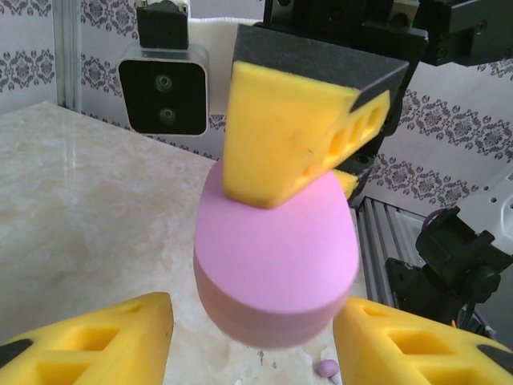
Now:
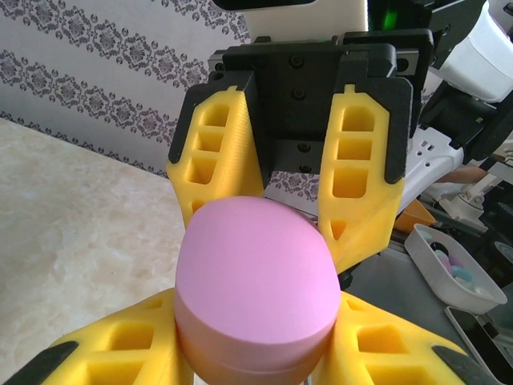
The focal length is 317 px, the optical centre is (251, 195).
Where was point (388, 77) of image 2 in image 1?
moved
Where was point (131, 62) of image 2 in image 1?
hidden
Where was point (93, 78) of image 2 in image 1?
hidden
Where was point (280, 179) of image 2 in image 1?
[382, 175]
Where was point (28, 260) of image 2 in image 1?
[139, 247]
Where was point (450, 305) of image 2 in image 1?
out of view
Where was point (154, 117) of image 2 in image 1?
hidden
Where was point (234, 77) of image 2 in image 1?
moved
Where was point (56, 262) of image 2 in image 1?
[164, 251]
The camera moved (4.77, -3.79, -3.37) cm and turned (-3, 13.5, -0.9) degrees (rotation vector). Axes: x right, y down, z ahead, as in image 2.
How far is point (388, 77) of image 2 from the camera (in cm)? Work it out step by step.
In image 1: it moved, so can't triangulate
Depth by eye: about 11.0 cm
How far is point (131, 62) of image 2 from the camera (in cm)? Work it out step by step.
In image 1: hidden, so can't triangulate
Depth by eye: about 63.3 cm
